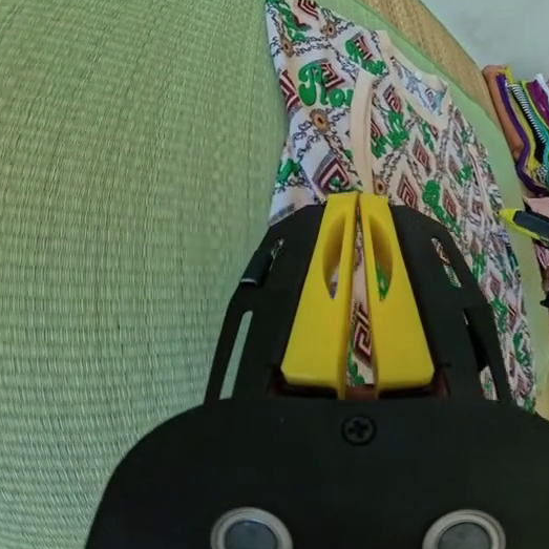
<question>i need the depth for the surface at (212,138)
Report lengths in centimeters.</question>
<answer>About 25.4cm</answer>
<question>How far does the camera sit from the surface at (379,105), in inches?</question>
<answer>About 15.2in</answer>
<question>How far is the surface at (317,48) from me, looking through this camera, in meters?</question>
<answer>About 0.327m</answer>
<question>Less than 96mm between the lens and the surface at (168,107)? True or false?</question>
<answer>False</answer>
